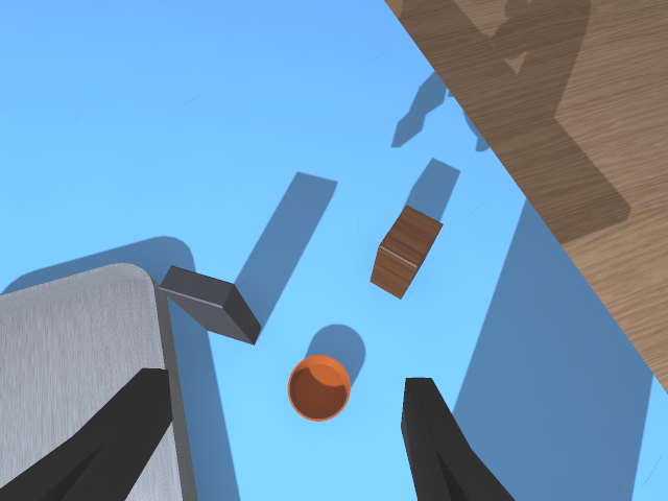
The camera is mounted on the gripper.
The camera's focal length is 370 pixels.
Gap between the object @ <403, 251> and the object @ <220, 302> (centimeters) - 8.4 centimetres
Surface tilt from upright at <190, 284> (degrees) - 90°
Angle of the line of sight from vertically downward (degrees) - 27°
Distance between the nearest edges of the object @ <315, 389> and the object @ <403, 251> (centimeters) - 6.3 centimetres
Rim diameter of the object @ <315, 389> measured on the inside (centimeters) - 3.6 centimetres
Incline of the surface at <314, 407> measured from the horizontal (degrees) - 0°
